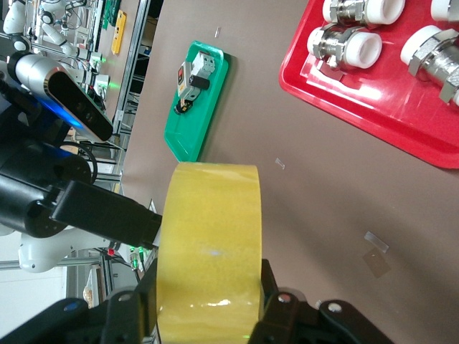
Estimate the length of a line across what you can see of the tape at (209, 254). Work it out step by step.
Actual span: about 5.0 cm
Opposite edges: (158, 252), (260, 254)
Span in the image = sqrt((260 - 158)^2 + (254 - 252)^2) = 102 px
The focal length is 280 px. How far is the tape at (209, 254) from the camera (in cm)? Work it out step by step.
Distance = focal length * actual span / span in the image = 280 * 5.0 / 102 = 13.7 cm
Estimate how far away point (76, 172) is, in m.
0.221
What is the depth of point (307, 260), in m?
0.424
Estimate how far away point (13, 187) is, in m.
0.187
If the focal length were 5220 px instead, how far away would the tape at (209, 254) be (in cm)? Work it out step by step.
Distance = focal length * actual span / span in the image = 5220 * 5.0 / 102 = 255.9 cm
